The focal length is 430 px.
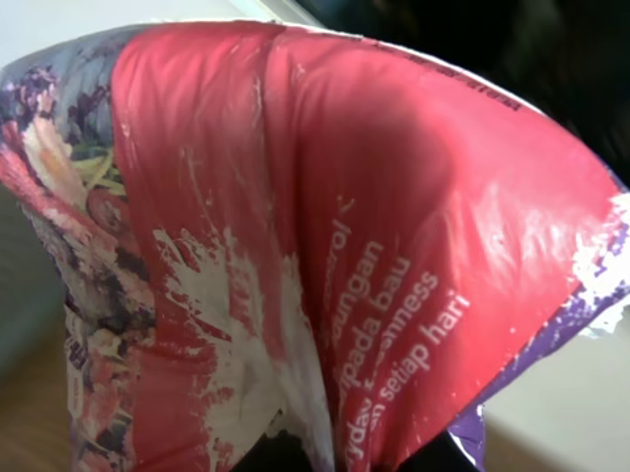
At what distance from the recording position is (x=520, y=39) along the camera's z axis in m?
0.479

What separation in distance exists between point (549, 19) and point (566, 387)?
0.613 meters

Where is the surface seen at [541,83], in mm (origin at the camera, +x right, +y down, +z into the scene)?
(280, -190, 502)

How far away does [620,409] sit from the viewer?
73.6cm

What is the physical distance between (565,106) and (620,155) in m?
0.112

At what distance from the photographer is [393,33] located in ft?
1.652

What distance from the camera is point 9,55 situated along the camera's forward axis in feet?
1.852

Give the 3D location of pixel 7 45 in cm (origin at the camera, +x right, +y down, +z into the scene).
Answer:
(-37.6, -23.4, 55.5)

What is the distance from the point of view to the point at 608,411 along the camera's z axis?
746 millimetres

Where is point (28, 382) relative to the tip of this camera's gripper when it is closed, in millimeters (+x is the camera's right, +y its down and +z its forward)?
(-313, 123, 385)

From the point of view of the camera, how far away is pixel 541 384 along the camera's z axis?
28.88 inches

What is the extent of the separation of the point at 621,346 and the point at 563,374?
4.32 inches

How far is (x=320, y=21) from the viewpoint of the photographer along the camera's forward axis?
0.514 meters

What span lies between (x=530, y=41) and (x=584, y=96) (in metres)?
0.103

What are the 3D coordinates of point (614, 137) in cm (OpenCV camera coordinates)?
(39.4, -13.1, 52.4)

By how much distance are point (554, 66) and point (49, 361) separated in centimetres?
68.0

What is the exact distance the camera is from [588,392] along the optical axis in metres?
0.723

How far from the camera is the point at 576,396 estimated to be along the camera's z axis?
2.413 ft

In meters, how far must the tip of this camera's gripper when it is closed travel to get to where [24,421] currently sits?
0.501

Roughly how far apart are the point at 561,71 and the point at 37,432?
709 mm
